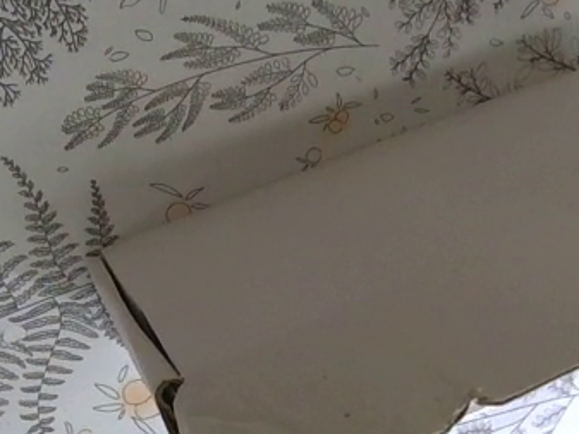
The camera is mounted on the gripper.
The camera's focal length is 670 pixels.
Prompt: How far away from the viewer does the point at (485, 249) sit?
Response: 6in.

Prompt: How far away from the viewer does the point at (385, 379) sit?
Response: 4in.

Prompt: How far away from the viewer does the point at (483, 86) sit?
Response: 10in.

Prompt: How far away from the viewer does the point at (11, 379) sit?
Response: 8in.

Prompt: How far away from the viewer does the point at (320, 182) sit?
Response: 9in.

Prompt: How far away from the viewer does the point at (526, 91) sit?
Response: 10in.

